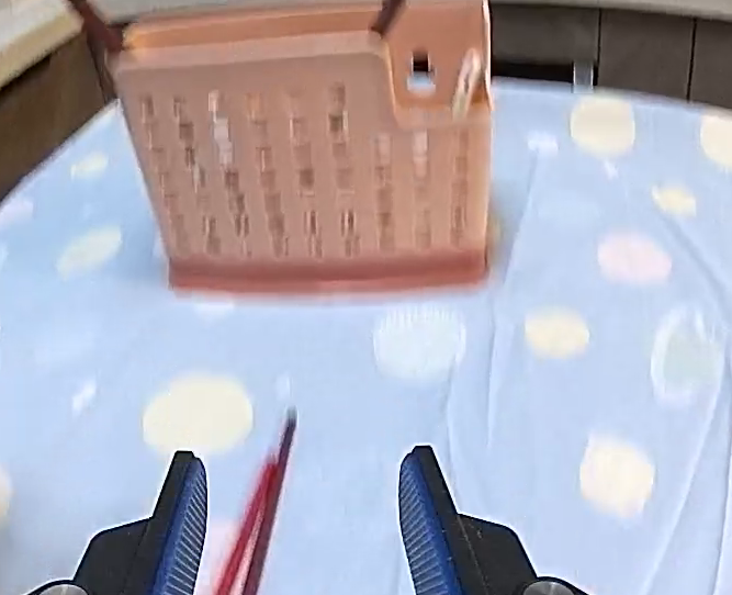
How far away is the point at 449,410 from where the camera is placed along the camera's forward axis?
0.31 metres

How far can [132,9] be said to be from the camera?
81.8 centimetres

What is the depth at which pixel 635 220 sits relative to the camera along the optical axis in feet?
1.35

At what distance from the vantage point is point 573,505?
263 mm

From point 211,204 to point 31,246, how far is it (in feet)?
0.59

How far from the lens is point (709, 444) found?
27.7 cm

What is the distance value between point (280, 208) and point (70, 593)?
0.28m

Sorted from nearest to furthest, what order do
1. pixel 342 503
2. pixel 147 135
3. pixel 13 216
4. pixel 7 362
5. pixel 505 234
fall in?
pixel 342 503 < pixel 147 135 < pixel 7 362 < pixel 505 234 < pixel 13 216

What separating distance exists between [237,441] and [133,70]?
0.593 feet

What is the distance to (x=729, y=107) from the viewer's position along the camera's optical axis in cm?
74.5

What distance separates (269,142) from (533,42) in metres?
0.56

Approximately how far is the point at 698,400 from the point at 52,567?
11.92 inches

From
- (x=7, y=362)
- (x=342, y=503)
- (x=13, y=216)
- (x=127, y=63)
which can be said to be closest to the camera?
(x=342, y=503)

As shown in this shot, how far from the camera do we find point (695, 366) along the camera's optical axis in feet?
1.03

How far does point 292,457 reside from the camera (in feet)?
0.96

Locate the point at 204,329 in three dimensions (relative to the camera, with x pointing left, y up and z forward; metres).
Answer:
(0.086, -0.017, 0.359)

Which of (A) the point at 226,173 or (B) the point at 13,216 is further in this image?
(B) the point at 13,216

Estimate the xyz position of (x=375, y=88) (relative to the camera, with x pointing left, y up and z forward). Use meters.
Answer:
(-0.005, 0.093, 0.295)

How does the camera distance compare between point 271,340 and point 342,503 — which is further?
point 271,340

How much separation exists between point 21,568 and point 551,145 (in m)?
0.43

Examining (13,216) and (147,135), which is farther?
(13,216)

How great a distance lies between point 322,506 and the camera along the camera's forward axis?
27.2cm

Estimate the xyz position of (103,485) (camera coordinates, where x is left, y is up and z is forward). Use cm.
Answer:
(11.7, -8.5, 28.3)
